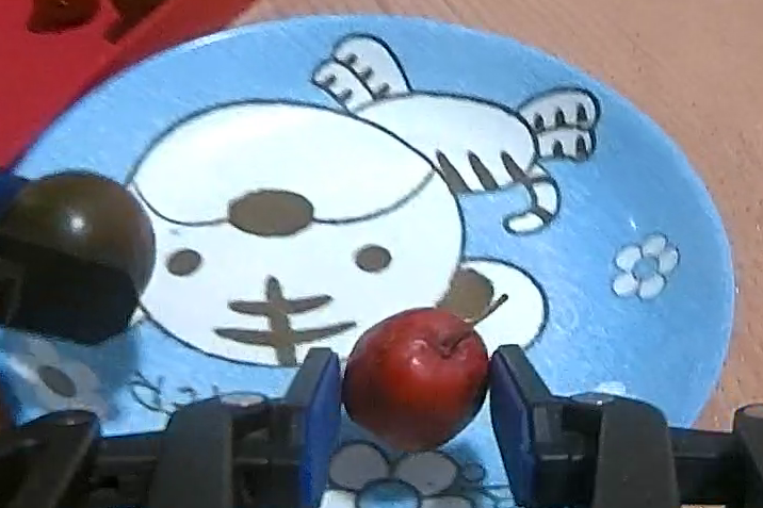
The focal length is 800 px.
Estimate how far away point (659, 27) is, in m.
0.332
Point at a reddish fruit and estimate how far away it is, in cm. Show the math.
Pixel: (418, 371)
Edge pixels: (374, 434), (460, 317)
Span in the image = sqrt((460 - 374)^2 + (434 - 317)^2) = 145 px
True span: about 2.7 cm
Depth = focal length * true span / span in the image = 800 * 2.7 / 145 = 14.9 cm
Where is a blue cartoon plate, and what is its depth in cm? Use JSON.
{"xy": [323, 174], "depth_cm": 26.0}
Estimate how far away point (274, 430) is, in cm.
10.1
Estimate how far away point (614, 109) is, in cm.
24.8
